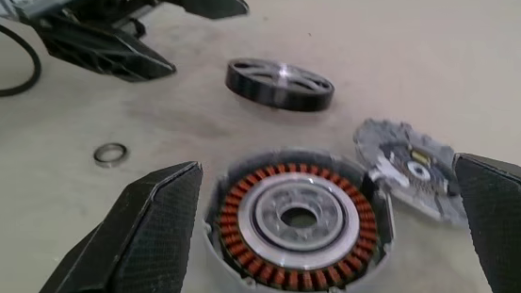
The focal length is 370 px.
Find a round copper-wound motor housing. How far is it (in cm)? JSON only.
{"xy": [304, 273], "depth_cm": 13.2}
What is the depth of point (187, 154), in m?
0.202
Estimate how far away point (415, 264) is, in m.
0.162
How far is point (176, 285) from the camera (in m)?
0.080
